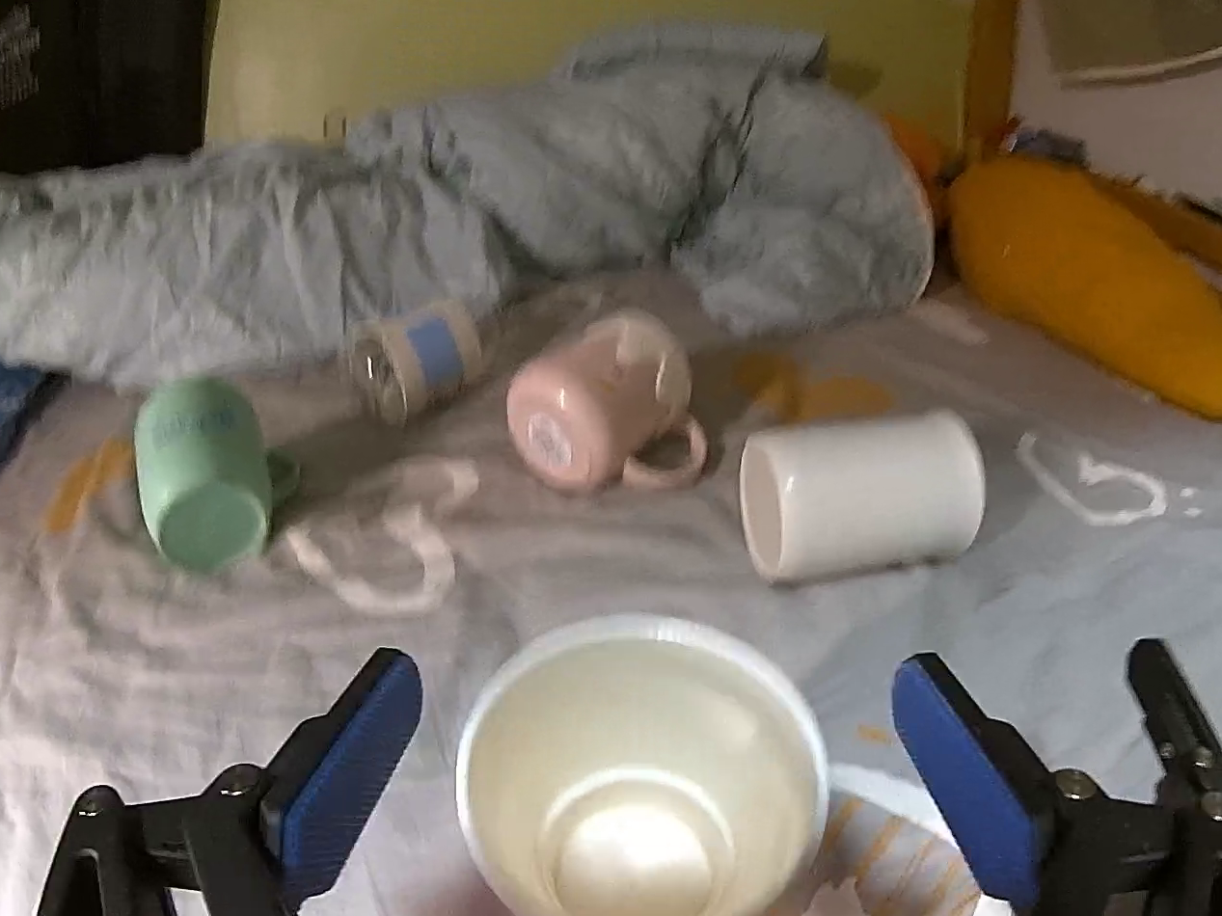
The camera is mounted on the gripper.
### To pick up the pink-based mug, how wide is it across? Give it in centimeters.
11.3 cm

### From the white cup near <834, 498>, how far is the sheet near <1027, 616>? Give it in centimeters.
roughly 13.2 cm

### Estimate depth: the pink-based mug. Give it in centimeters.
Depth: 31.5 cm.

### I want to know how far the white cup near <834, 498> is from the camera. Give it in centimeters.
Approximately 26.1 cm.

